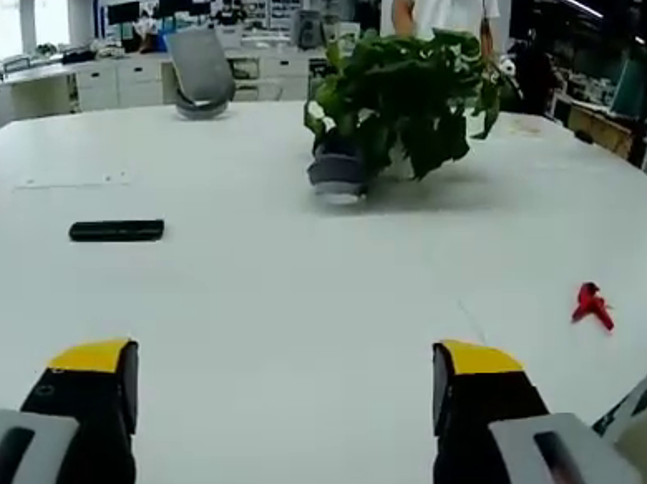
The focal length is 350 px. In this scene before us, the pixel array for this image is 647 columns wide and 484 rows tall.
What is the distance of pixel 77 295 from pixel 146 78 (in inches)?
94.98

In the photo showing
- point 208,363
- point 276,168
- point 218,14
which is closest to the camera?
point 208,363

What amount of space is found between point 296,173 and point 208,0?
4991 mm

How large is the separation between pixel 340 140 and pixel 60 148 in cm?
70.8

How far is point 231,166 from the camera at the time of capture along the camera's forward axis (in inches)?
25.72

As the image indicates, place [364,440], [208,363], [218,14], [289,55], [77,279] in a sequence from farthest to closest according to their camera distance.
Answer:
[218,14]
[289,55]
[77,279]
[208,363]
[364,440]

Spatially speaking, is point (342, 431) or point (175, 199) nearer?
point (342, 431)

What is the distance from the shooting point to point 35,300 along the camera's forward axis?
0.313 metres

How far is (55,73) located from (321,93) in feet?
9.482

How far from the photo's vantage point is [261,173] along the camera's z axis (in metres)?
0.641

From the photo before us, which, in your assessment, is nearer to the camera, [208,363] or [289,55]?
[208,363]

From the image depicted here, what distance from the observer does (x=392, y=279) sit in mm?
425

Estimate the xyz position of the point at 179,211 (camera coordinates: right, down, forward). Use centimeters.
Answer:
(-22.0, -4.3, 50.7)

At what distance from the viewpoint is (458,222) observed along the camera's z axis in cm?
54.2

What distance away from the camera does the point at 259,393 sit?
0.285 metres

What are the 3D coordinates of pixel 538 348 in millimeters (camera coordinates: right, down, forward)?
(244, 130, 332)

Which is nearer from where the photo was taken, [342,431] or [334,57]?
[342,431]

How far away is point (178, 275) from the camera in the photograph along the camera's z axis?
0.393 meters

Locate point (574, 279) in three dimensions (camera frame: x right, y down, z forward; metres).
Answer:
(0.380, 0.072, 0.430)

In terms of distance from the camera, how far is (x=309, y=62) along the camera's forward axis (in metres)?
2.323

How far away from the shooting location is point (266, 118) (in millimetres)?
935

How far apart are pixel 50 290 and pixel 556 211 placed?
856 mm

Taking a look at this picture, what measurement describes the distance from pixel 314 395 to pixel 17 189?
68.2cm
